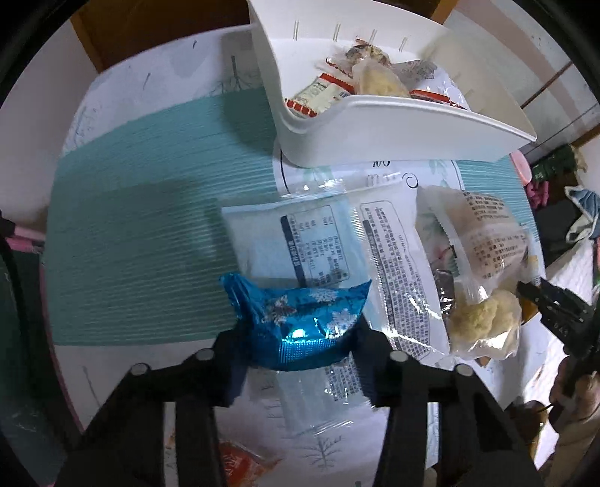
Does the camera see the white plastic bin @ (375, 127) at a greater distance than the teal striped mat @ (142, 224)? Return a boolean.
false
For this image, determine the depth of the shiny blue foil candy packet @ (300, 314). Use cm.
I'd estimate 9.7cm.
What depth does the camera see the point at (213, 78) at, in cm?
The depth is 19.9cm.
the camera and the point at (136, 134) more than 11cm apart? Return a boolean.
true
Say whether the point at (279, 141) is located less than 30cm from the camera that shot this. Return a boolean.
true
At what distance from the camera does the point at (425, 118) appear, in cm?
Somewhere near 12.7cm.
